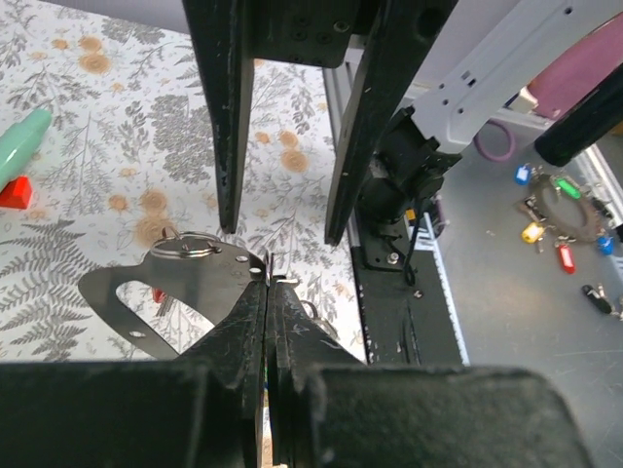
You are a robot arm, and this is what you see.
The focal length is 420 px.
Prompt: What's the depth of the spot at pixel (310, 217) in this frame? Roughly is fine. Tell me briefly.
Response: Roughly 54 cm.

Prompt: closer to camera: the spot at pixel (27, 304) or the spot at pixel (608, 65)? Tell me briefly.
Response: the spot at pixel (27, 304)

Prompt: Determine whether the spot at pixel (239, 102) or the spot at pixel (472, 171) is closer to the camera. Answer in a sentence.
Response: That's the spot at pixel (239, 102).

Prompt: Determine the distance from the spot at pixel (289, 87) to the spot at pixel (472, 171). Roughly is fine. Tell me briefly.
Response: Approximately 33 cm.

Prompt: Compute the norm of the vector from the spot at pixel (310, 217) to the spot at pixel (608, 65). Roughly is fine. Tell me briefly.
Response: ~68 cm

Prompt: What depth does the camera see the spot at pixel (114, 221) at? Roughly is fine. Tell me briefly.
Response: Estimated at 44 cm.

Prompt: Please estimate how far the spot at pixel (239, 102) lies from the spot at pixel (27, 304). Roughly is fine. Tell me briefly.
Response: About 35 cm.

